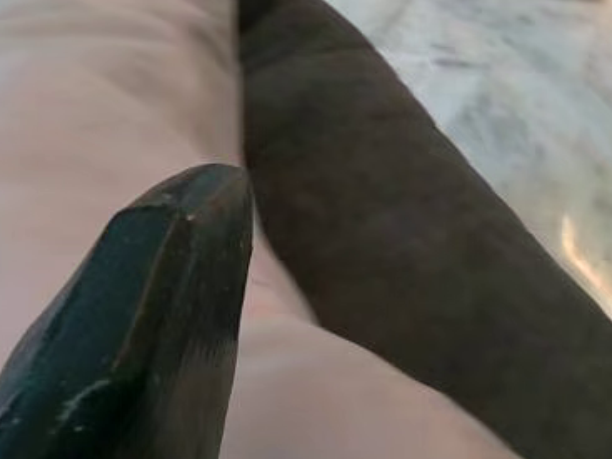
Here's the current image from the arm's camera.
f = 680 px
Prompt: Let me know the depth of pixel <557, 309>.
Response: about 31.3 cm

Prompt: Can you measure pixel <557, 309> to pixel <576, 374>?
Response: about 3.9 cm

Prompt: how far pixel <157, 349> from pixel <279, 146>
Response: about 37.1 cm

